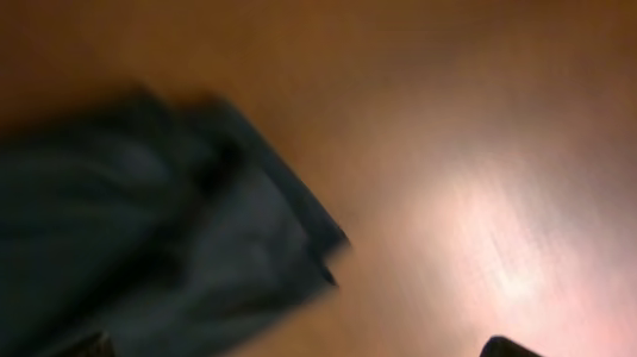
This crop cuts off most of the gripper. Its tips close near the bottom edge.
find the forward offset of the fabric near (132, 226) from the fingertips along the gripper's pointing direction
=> The fabric near (132, 226): 16.4 cm.
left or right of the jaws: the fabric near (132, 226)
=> Looks like left.
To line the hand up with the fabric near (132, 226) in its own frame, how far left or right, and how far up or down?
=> Go 11.4 cm left and 4.7 cm down.
